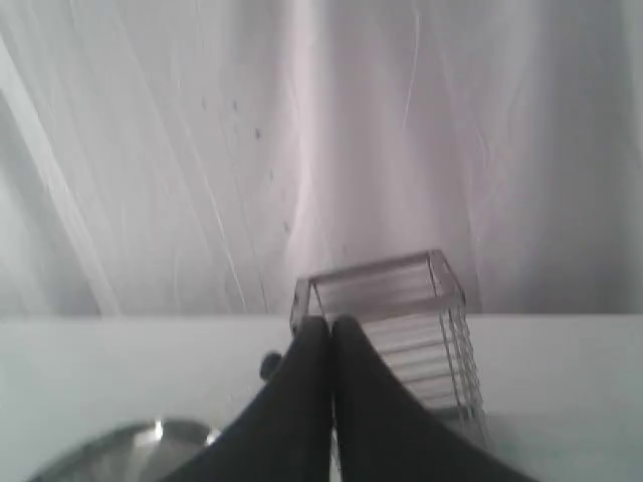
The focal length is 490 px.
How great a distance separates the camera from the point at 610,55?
2.156ft

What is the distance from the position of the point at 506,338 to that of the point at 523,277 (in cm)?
12.4

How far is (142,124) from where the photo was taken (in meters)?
0.886

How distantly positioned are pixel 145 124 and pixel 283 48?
29.5 centimetres

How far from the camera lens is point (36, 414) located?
689mm

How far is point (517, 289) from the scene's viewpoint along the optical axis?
798 millimetres

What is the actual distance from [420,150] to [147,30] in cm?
48.6

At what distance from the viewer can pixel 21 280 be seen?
1119 mm

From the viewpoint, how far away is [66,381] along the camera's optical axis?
2.497ft

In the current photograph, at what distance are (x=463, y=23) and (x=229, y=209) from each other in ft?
1.621

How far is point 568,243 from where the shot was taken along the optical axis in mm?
752

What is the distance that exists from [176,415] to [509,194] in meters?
0.565

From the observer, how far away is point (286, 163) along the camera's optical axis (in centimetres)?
83.9

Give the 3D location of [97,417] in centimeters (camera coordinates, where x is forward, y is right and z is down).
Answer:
(66.6, -29.6, 26.5)

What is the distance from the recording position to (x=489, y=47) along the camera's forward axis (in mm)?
693

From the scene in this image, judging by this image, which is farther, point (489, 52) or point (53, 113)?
point (53, 113)

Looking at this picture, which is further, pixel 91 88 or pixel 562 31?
pixel 91 88

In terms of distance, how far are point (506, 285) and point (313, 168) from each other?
14.44 inches

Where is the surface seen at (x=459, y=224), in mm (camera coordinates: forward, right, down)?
(790, 222, 9)

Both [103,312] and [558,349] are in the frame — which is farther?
[103,312]

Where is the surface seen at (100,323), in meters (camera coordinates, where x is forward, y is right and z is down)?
(0.938, -0.413, 0.198)
